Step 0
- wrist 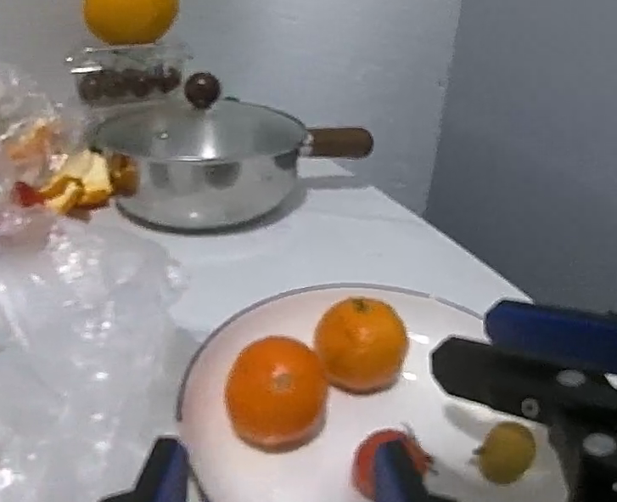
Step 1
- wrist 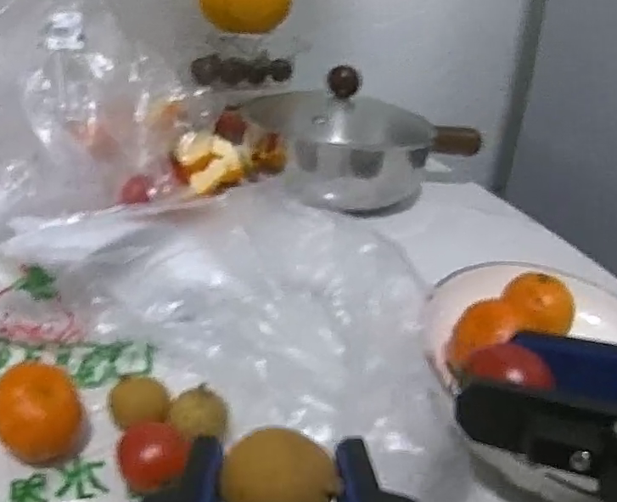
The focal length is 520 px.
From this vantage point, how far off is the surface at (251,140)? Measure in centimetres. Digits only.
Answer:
41.0
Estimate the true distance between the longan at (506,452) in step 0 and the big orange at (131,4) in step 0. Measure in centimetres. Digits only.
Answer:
47.6
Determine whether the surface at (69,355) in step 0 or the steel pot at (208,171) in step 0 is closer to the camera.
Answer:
surface at (69,355) in step 0
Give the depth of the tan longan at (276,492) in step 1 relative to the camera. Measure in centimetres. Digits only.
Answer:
9.7
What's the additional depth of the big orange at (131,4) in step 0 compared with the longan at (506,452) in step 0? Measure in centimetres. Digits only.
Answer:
24.3
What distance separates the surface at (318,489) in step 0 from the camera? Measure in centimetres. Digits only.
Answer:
19.1
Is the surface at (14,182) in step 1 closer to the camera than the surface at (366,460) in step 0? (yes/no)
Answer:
No.
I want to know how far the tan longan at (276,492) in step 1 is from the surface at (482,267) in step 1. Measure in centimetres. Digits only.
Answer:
23.2
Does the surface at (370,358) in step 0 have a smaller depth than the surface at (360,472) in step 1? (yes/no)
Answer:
No.
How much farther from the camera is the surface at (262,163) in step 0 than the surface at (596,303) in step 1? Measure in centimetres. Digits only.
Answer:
7.0
